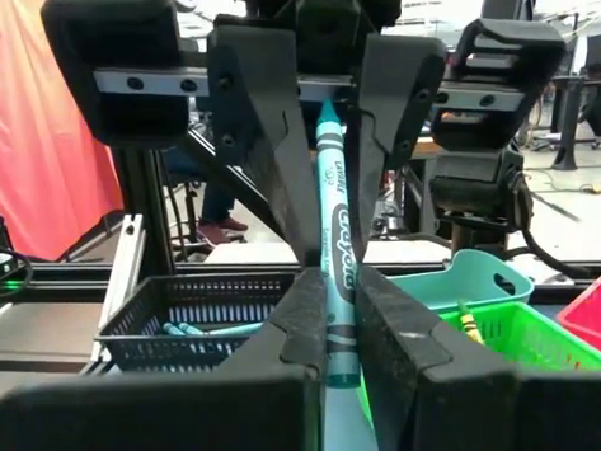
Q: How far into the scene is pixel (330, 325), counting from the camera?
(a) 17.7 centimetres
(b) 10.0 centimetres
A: (b)
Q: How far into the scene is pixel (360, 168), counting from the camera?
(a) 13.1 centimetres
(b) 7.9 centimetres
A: (a)
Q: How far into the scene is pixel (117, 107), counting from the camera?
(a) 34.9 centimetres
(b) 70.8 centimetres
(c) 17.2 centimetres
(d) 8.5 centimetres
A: (c)
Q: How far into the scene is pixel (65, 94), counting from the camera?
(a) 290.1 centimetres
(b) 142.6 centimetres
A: (a)
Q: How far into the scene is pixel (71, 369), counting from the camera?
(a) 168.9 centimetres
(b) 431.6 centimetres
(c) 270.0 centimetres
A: (a)
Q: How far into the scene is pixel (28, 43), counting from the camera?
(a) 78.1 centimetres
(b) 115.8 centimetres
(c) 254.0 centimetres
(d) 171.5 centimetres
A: (c)
